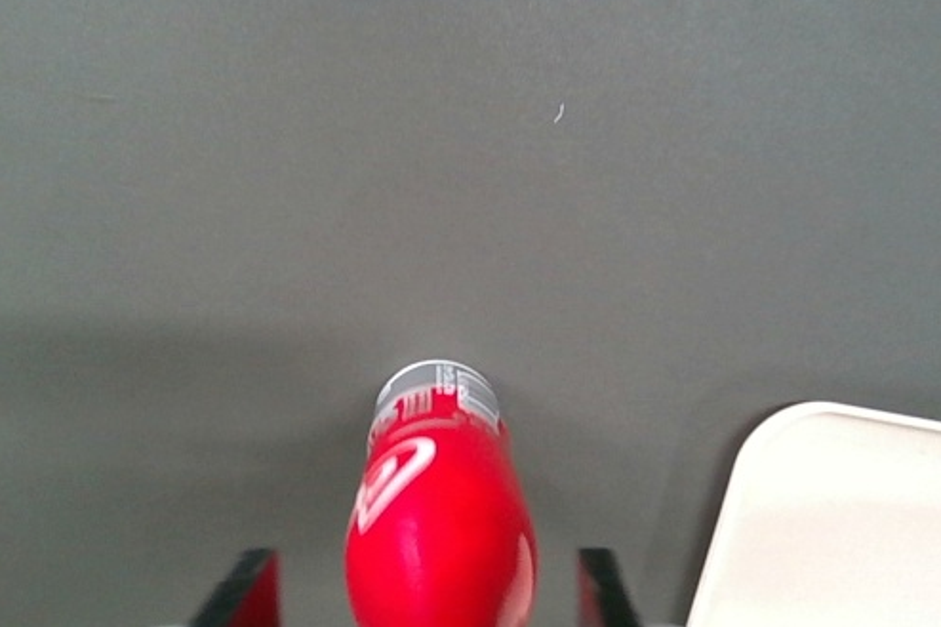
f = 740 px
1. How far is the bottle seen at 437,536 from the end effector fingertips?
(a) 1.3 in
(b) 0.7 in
(b) 0.7 in
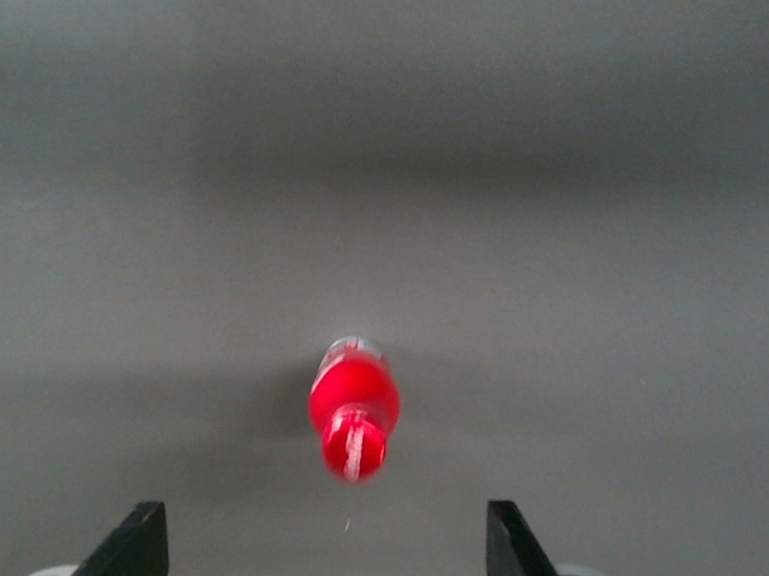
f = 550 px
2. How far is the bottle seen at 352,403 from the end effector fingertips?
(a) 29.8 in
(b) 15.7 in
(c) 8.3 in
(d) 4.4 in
(d) 4.4 in
